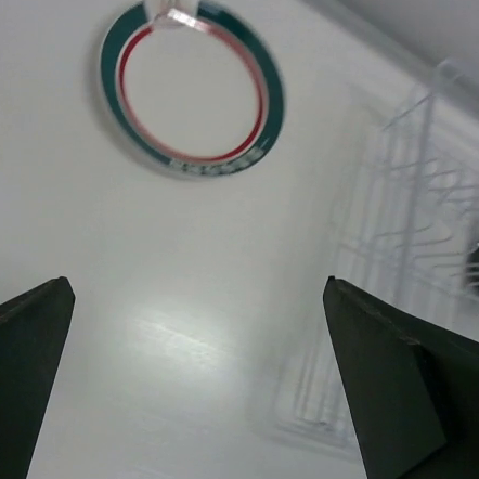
Check: the plate at (193, 88) lies to the left of the end effector? True or false?

true

How much approach distance remains between the fingertips and the plate at (193, 88) (cm)?

32.2

